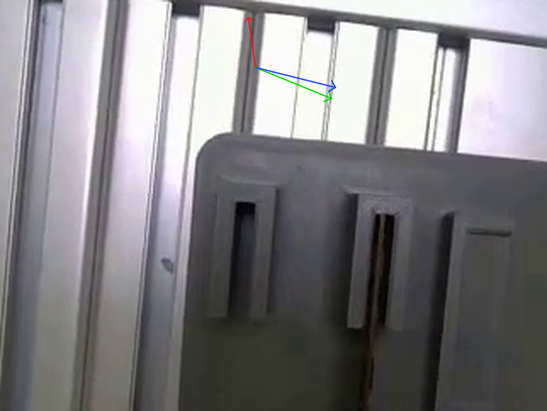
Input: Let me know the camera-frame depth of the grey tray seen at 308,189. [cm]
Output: 19.1
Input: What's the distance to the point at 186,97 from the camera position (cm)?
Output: 20.1
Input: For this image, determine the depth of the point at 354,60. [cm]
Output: 20.0
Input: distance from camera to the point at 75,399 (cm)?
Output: 19.9
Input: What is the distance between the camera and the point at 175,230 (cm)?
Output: 20.0
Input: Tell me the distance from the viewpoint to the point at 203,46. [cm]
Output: 20.1
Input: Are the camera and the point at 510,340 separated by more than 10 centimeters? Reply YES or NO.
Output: YES
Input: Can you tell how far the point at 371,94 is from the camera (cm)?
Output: 20.0
